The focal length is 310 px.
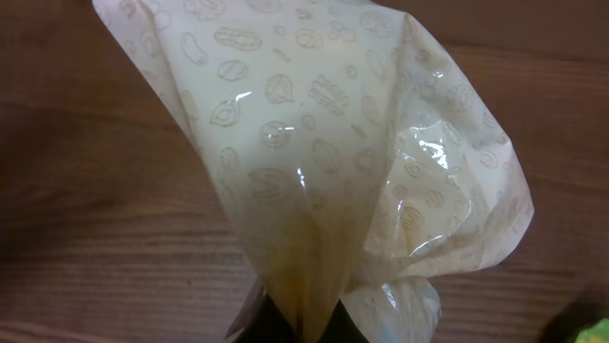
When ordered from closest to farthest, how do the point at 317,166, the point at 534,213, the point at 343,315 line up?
the point at 343,315
the point at 317,166
the point at 534,213

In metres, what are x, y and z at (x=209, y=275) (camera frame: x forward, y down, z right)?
(0.282, 0.097, -0.084)

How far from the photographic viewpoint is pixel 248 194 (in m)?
0.180

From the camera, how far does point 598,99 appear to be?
346mm

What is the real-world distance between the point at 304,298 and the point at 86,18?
47.7 centimetres

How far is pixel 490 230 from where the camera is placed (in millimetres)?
265

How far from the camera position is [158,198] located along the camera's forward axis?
1.008ft

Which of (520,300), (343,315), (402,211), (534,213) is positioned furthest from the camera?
(534,213)

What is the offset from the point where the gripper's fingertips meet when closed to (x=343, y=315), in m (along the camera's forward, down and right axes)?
(-0.031, -0.004, 0.009)

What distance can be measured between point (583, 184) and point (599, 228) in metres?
0.044

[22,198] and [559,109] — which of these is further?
[559,109]

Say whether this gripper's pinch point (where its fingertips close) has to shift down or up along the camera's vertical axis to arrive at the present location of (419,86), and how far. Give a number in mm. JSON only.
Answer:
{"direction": "up", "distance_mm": 112}

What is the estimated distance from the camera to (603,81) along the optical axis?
1.163 ft

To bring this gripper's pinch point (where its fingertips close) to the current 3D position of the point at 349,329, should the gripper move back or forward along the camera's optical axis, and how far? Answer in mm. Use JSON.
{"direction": "back", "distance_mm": 36}

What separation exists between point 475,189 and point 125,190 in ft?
1.087

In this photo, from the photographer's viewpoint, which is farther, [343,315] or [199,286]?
[199,286]

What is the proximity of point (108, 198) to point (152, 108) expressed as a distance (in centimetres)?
10.8

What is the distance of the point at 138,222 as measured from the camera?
0.982 feet

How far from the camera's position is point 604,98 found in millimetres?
347

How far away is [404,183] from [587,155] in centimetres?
22.6

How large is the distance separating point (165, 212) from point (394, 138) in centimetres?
22.8

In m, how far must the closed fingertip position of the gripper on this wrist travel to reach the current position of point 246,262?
0.204

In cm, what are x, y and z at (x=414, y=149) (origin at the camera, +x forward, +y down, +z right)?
(26.8, -1.8, 9.8)

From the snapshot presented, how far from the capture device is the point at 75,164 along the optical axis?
1.052ft

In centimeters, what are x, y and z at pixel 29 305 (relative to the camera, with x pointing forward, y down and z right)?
(27.4, 12.1, -24.3)

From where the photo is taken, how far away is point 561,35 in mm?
374

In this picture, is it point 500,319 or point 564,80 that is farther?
point 564,80
